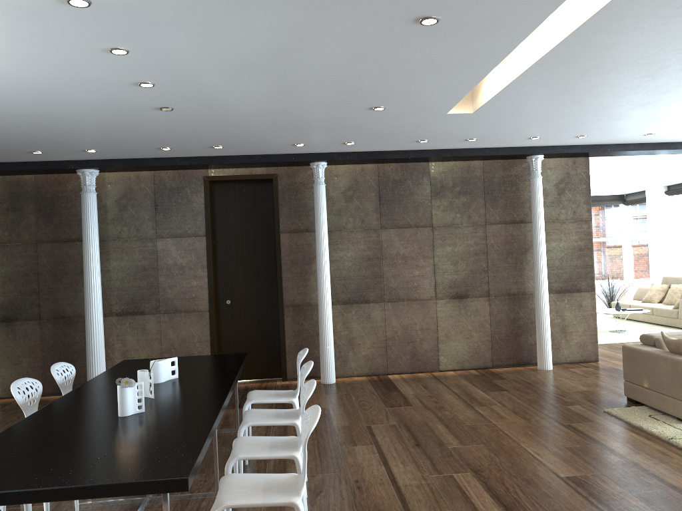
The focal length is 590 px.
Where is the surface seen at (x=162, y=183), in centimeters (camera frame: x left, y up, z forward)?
(237, 95, 784)

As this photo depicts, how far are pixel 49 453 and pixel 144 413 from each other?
742 mm

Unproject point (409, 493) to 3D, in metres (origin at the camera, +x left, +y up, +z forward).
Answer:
(-0.47, -1.62, 4.02)

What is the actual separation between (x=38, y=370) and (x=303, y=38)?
20.2ft

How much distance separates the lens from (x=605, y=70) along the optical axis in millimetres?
4624

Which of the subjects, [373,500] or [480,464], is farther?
[480,464]

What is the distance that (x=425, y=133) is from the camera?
669 centimetres

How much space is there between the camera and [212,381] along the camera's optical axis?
448 centimetres

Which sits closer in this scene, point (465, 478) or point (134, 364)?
point (465, 478)

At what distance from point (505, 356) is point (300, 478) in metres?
5.64

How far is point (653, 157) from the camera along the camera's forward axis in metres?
9.30

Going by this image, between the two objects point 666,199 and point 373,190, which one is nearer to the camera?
point 373,190

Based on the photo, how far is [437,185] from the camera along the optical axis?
26.8 ft

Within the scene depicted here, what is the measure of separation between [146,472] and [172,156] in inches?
213

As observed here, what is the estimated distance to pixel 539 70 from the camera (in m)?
4.54

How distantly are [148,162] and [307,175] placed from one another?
80.6 inches

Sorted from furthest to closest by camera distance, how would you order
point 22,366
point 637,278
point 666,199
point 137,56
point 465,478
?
point 637,278 → point 666,199 → point 22,366 → point 465,478 → point 137,56

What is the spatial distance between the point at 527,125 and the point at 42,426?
545 cm

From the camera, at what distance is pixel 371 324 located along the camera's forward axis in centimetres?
806

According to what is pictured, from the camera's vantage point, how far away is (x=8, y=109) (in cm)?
494

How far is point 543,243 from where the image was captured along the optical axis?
7.96m

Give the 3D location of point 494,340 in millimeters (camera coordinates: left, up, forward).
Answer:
(-2132, -1179, 8201)

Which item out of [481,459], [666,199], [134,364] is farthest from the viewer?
[666,199]
